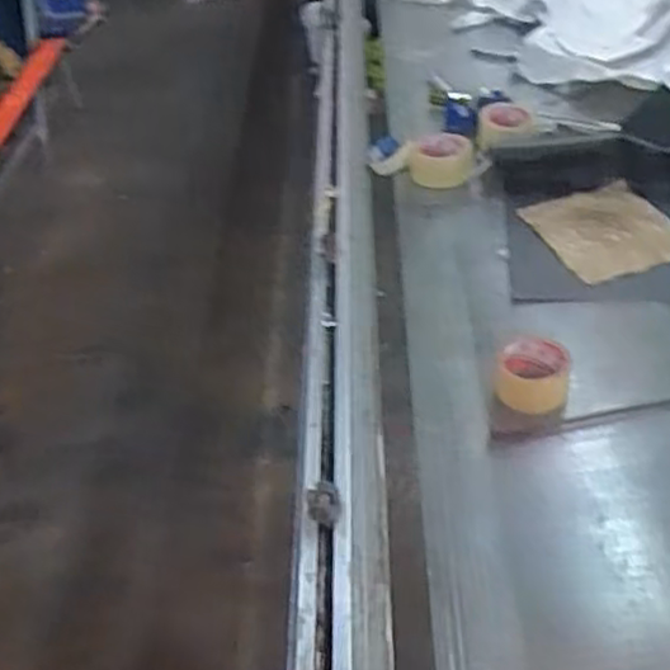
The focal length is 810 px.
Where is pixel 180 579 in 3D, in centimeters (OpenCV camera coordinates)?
(-31.2, 50.5, 166.5)

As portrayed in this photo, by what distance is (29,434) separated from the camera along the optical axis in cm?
201.5

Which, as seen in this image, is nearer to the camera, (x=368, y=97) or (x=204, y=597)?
(x=204, y=597)

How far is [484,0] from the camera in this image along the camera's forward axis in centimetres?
187.0

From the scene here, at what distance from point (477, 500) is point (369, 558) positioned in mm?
134

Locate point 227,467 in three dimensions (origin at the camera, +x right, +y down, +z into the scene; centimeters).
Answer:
(-24.4, 31.6, 191.5)

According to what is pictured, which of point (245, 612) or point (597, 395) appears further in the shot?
point (245, 612)

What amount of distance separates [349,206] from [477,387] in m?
0.451

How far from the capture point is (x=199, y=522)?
178.2 centimetres

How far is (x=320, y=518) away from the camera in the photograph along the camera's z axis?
81.6 cm

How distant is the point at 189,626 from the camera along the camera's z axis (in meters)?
1.609

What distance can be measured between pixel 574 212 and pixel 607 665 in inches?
29.94

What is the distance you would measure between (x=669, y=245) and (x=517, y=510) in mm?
550

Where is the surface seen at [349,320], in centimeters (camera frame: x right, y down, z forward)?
(2.3, -1.5, 111.6)

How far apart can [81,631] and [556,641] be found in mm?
1242

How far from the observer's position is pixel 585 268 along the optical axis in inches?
45.99

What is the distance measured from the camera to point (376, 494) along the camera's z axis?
0.861 metres

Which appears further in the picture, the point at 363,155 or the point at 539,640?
the point at 363,155

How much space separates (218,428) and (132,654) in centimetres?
58.2

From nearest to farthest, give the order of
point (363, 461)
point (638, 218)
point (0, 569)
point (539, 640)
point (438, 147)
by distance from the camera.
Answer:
point (539, 640) → point (363, 461) → point (638, 218) → point (438, 147) → point (0, 569)

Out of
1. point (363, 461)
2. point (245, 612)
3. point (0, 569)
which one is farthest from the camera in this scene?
point (0, 569)

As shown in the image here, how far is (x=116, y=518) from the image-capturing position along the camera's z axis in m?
1.826

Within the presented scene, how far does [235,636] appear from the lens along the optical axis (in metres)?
1.567
